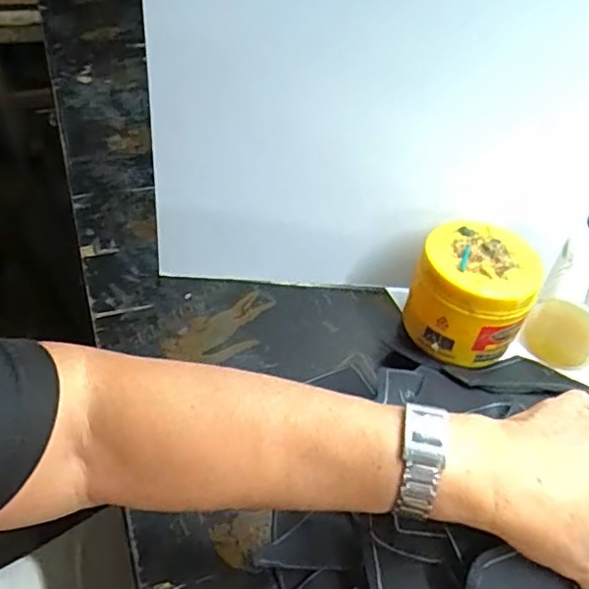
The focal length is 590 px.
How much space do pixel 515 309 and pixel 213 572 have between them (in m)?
0.28

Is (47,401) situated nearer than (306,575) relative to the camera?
Yes

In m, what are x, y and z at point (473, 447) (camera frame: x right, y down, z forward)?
(0.087, 0.074, 0.284)

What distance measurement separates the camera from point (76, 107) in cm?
75.6

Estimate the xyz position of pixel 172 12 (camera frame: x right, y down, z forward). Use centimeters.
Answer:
(-7.2, -16.6, 34.5)

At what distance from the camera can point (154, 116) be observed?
42.8 centimetres

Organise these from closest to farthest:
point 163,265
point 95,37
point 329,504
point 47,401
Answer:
1. point 47,401
2. point 329,504
3. point 163,265
4. point 95,37

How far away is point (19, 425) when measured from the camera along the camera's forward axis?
246 millimetres

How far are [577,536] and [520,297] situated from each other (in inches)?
7.54

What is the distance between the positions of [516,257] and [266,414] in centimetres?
26.8

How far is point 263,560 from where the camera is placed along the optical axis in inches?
14.37

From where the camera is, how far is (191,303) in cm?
52.3

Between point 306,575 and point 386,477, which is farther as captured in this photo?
point 306,575

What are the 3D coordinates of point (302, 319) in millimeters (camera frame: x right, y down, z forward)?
(7, 22, 518)

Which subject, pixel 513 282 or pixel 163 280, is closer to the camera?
pixel 513 282

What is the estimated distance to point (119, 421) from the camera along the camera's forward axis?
271 millimetres

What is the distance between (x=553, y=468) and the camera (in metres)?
0.29

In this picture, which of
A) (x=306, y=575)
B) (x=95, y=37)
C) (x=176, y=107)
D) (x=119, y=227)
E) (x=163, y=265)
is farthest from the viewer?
(x=95, y=37)

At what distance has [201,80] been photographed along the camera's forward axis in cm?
40.5

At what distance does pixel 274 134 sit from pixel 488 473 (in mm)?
307

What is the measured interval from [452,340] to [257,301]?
0.17m

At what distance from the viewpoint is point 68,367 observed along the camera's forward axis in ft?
0.92

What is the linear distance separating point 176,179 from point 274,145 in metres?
0.09
